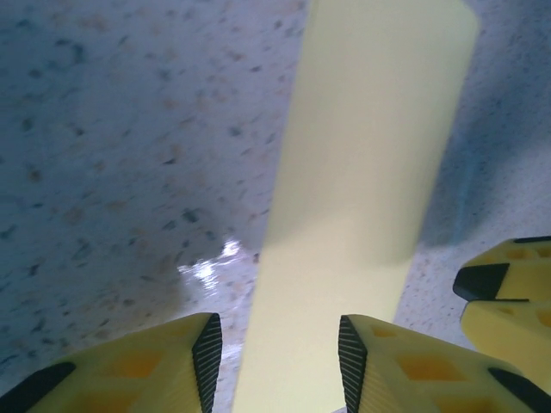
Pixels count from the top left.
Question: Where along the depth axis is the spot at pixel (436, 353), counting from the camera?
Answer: The camera is 2.7 in from the spot at pixel (436, 353).

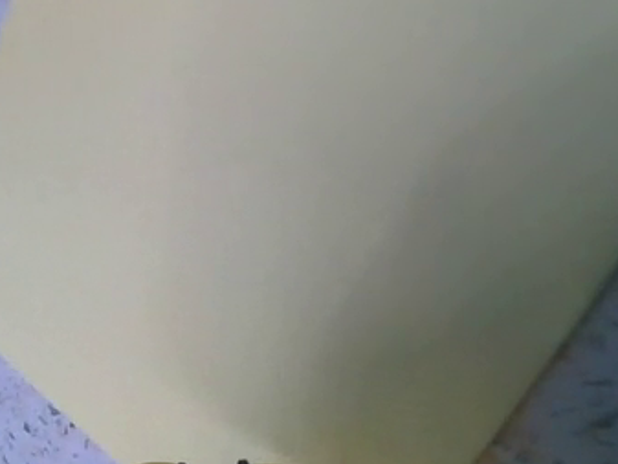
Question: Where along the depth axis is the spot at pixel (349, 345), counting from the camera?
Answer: The camera is 3.8 in from the spot at pixel (349, 345).

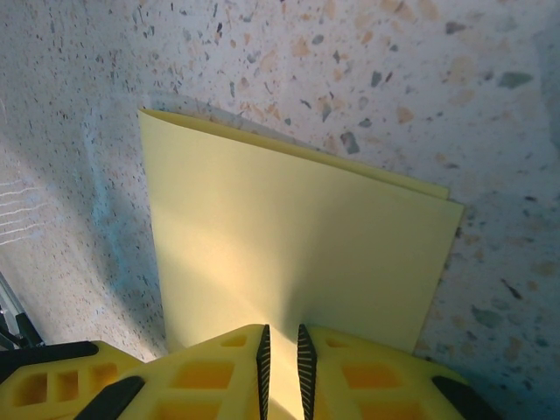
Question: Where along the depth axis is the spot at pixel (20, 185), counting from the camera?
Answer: The camera is 10.7 in from the spot at pixel (20, 185).

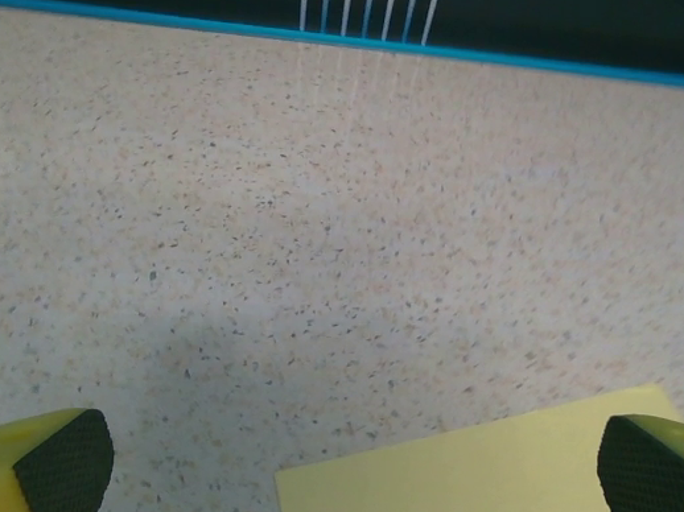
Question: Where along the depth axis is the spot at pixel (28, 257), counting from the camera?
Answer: The camera is 10.0 in from the spot at pixel (28, 257).

